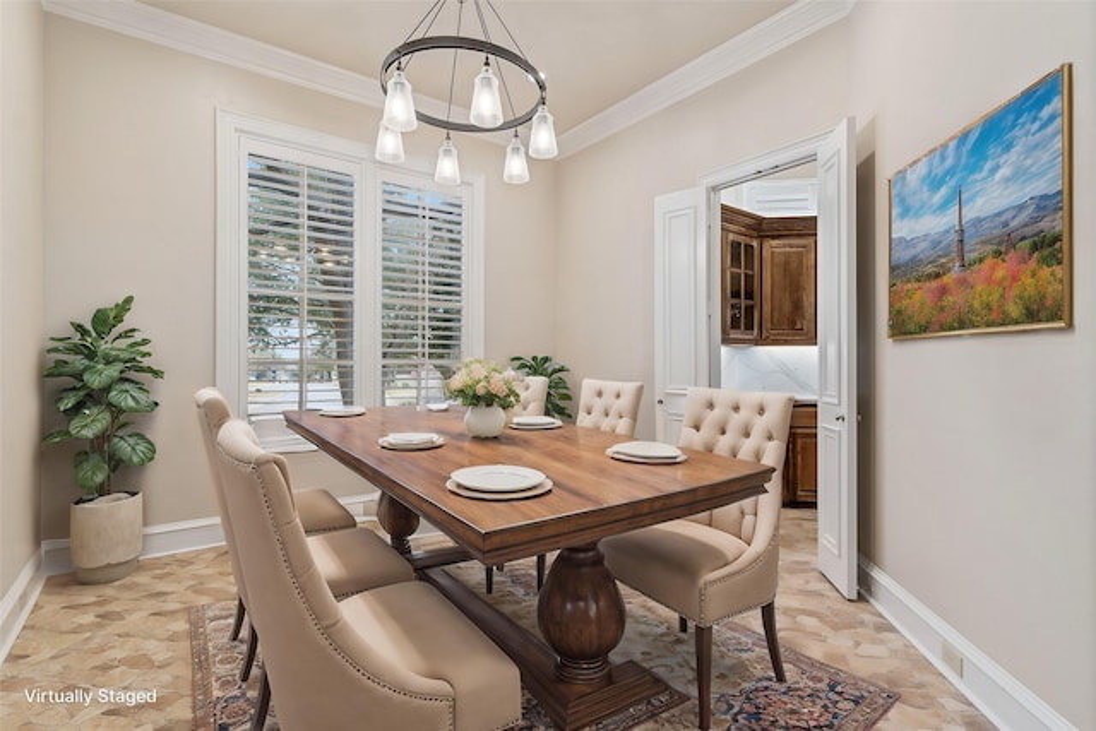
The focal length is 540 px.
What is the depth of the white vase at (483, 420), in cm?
231.8
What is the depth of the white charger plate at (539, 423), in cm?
271.7
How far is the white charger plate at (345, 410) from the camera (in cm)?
310.9
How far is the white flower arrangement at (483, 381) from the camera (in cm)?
226.4
